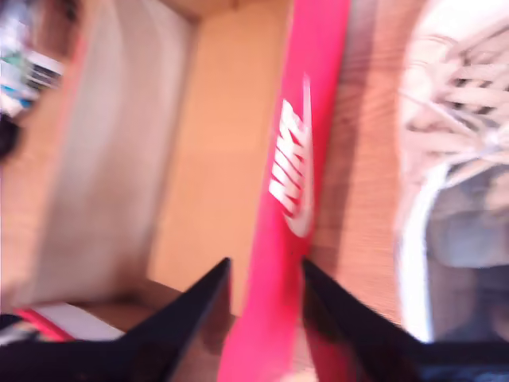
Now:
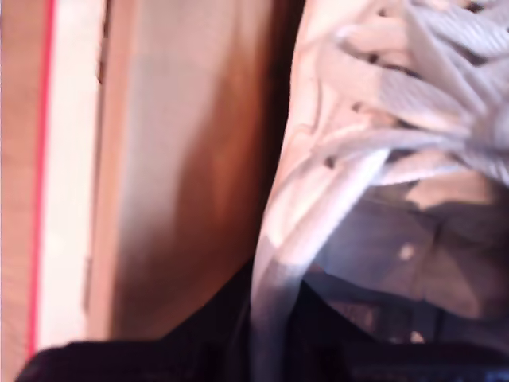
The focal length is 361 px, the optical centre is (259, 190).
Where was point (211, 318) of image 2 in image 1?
on the gripper
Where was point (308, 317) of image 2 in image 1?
on the gripper
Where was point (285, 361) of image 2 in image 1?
on the gripper
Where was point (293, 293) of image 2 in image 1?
on the gripper
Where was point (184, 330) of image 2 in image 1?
on the gripper
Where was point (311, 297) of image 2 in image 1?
on the gripper
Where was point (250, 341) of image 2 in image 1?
on the gripper
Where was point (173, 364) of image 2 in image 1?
on the gripper
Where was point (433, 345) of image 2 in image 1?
on the gripper
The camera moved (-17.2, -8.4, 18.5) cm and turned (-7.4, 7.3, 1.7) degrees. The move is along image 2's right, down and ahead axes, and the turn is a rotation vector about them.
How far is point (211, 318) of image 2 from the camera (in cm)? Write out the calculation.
Same point in image 1: it moves with the camera, so can't triangulate
Depth by eye: about 8.7 cm
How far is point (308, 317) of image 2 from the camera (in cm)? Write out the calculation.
Same point in image 1: it moves with the camera, so can't triangulate
Depth by eye: about 8.8 cm
